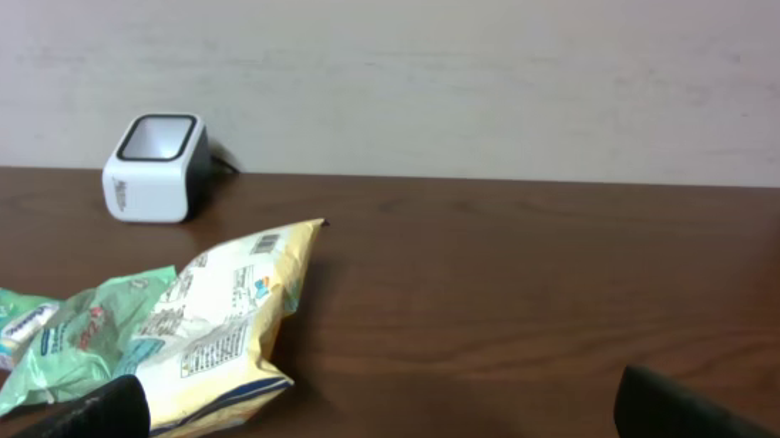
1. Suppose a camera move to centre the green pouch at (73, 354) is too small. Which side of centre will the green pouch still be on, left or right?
left
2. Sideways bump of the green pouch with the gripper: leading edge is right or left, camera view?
left
